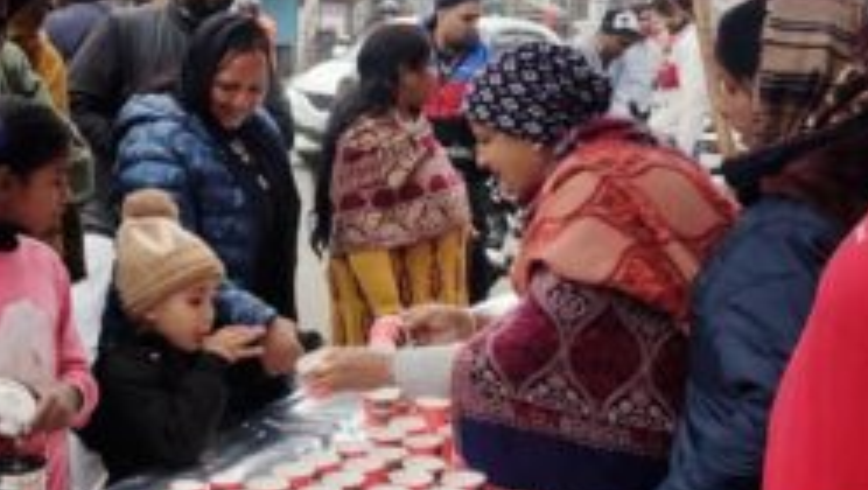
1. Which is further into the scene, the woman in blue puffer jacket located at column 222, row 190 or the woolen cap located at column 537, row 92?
woman in blue puffer jacket
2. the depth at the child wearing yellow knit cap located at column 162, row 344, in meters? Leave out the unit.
3.125
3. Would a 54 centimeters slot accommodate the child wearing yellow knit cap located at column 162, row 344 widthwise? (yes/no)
yes
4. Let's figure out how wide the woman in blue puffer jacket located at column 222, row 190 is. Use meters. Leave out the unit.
0.366
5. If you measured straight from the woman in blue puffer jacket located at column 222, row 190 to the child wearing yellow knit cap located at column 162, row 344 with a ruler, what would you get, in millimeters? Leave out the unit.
619
